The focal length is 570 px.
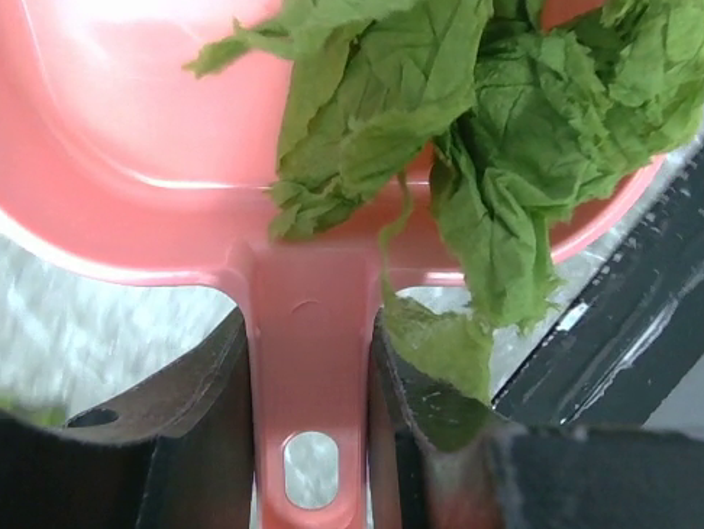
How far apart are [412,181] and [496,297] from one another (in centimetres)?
4.0

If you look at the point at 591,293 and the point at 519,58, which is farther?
the point at 591,293

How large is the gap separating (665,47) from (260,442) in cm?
10.9

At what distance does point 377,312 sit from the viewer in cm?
12.1

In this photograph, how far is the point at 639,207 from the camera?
1.410ft

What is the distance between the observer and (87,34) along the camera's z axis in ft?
0.403

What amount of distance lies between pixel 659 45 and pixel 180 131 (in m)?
0.099

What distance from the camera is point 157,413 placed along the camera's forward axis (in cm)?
7.9

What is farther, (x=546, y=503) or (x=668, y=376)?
(x=668, y=376)

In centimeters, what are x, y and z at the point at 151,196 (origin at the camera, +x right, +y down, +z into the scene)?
(-4.7, -1.6, 13.1)

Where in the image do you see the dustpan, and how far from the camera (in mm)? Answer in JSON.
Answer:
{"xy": [142, 87], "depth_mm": 127}

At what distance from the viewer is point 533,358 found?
452mm

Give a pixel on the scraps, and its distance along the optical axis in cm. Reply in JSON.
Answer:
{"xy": [503, 115], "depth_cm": 10.6}

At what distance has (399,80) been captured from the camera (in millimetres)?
104

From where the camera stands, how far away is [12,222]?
105mm

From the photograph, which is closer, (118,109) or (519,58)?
(519,58)

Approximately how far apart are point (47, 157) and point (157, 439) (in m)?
0.084

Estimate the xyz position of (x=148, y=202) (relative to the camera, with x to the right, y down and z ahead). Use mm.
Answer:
(-47, -14, 130)

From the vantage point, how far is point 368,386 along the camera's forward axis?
0.117 meters
